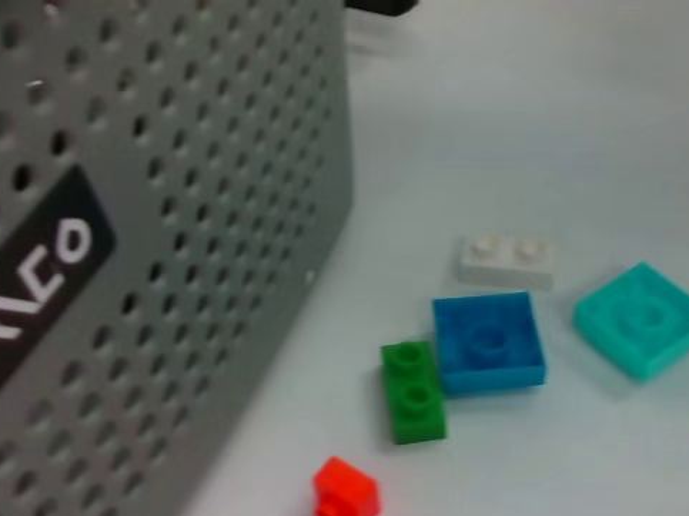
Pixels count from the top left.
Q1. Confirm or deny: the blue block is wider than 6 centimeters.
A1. No.

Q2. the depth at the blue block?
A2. 27.1 centimeters.

